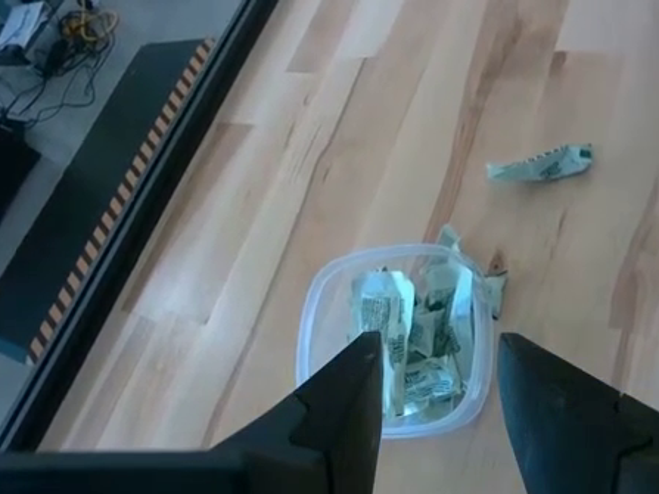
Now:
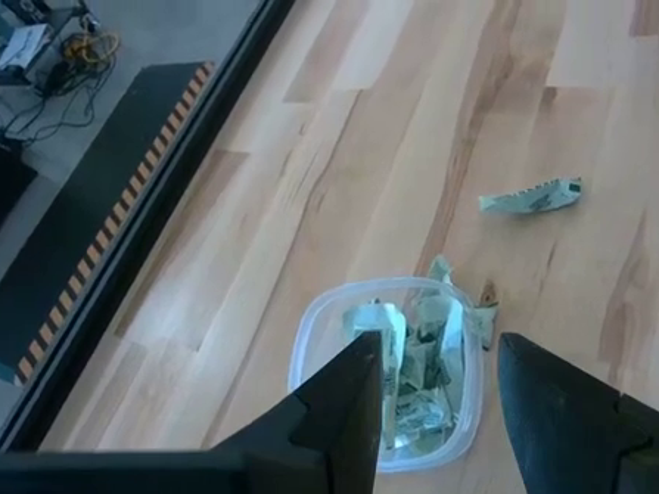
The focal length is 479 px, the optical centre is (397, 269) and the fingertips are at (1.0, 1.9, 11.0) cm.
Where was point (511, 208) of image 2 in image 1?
[520, 176]
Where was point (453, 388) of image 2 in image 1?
[462, 356]
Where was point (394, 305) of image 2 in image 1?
[402, 273]
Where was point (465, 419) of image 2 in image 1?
[474, 387]
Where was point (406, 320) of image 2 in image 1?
[414, 288]
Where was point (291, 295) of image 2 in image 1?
[297, 268]
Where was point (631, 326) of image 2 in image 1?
[643, 293]
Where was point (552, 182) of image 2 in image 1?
[561, 148]
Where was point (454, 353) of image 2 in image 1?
[464, 320]
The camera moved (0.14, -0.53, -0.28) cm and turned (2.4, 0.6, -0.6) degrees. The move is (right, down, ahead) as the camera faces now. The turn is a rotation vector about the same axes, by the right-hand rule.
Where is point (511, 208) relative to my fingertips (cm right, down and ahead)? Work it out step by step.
Match in image 1: (520, 176)
Lens distortion: small
Without the rotation = (520, 176) rotated by (-2.4, -0.6, 0.6) degrees = (515, 198)
Parallax in y = 198 − 208 = -10 px
Pixels from centre = 198 − 269 = -71 px
Depth = (focal length × move down − pixels from centre × move ahead) / parallax = (479 × (-0.53) − (-71) × (-0.28)) / (-10) = (-253.87 − 19.88) / (-10) = -273.75 / (-10) = 27.4 cm
Right of the camera = (x − centre x) × depth / focal length = (511 − 397) × 27.4 / 479 = 6.5 cm
Down from the camera = (y − centre y) × depth / focal length = (208 − 269) × 27.4 / 479 = -3.5 cm
Offset = (right, down, depth) − fingertips = (6.5, -3.5, 27.4) − (1.0, 1.9, 11.0) = (5.5, -5.4, 16.4) cm
Would closing now pinch that exact spot? no
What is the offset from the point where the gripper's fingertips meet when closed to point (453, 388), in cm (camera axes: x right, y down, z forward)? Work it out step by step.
Match in image 1: (462, 356)
Lens distortion: small
Without the rotation = (462, 356) rotated by (-2.4, -0.6, 0.6) degrees = (456, 377)
Parallax in y = 377 − 388 = -11 px
Pixels from centre = 377 − 269 = 108 px
Depth = (focal length × move down − pixels from centre × move ahead) / parallax = (479 × (-0.53) − 108 × (-0.28)) / (-11) = (-253.87 − (-30.24)) / (-11) = -223.63 / (-11) = 20.3 cm
Right of the camera = (x − centre x) × depth / focal length = (453 − 397) × 20.3 / 479 = 2.4 cm
Down from the camera = (y − centre y) × depth / focal length = (388 − 269) × 20.3 / 479 = 5.0 cm
Offset = (right, down, depth) − fingertips = (2.4, 5.0, 20.3) − (1.0, 1.9, 11.0) = (1.4, 3.1, 9.3) cm
Would closing now pinch that exact spot? no
